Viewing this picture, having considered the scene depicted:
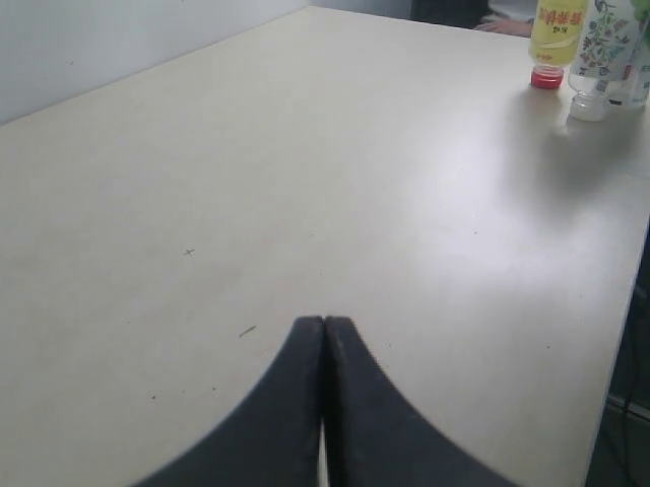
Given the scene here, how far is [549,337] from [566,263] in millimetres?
82

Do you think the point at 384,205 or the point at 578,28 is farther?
the point at 578,28

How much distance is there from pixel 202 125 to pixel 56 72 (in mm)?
232

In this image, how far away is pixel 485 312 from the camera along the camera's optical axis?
13.91 inches

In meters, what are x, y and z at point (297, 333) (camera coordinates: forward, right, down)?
(0.105, -0.005, 0.024)

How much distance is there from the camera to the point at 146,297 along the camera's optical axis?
0.377 metres

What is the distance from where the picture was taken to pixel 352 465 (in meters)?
0.063

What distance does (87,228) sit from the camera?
0.451m

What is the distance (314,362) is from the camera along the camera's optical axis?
0.093 meters

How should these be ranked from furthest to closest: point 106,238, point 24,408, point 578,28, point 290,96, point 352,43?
point 352,43
point 290,96
point 578,28
point 106,238
point 24,408

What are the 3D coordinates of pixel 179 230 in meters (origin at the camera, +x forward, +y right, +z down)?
(0.443, -0.127, 0.009)

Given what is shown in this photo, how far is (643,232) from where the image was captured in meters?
0.417

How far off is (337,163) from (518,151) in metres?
0.192

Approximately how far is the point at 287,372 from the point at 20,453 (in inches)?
10.78

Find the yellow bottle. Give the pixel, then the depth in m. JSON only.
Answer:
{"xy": [557, 27], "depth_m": 0.590}

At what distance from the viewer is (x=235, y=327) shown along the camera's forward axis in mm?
351

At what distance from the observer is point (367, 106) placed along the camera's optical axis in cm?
64.0

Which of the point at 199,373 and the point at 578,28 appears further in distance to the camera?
the point at 578,28
